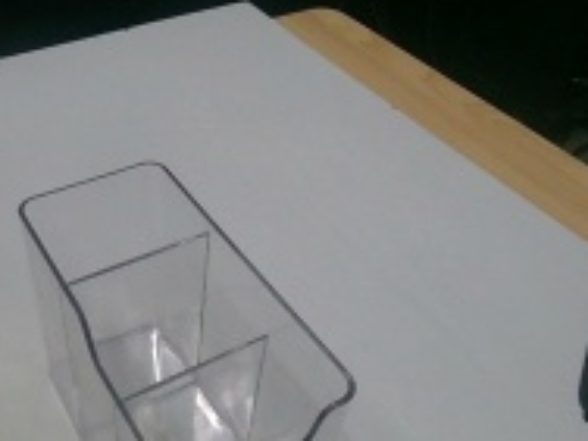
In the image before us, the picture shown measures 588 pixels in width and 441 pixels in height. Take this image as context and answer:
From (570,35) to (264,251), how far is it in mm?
1406

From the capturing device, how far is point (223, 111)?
0.496 m

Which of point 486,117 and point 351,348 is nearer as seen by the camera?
point 351,348

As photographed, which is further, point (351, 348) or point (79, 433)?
point (351, 348)

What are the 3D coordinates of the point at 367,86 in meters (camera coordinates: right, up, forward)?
(0.058, 0.111, 0.583)

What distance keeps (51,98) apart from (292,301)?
0.247 metres

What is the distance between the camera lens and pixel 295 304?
1.193 ft

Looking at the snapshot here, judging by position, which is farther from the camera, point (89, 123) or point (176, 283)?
point (89, 123)

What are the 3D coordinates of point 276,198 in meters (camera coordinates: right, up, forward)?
(-0.012, 0.014, 0.429)

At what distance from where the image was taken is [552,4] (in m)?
1.564

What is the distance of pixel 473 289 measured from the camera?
1.292 ft

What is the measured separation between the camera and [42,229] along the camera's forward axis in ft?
0.825

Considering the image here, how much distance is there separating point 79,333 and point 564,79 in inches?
64.81

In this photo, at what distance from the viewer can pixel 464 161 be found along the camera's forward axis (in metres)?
0.487

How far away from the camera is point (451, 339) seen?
364 millimetres

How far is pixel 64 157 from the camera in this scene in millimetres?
428

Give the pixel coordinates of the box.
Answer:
(182, 370)

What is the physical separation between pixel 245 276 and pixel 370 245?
178mm
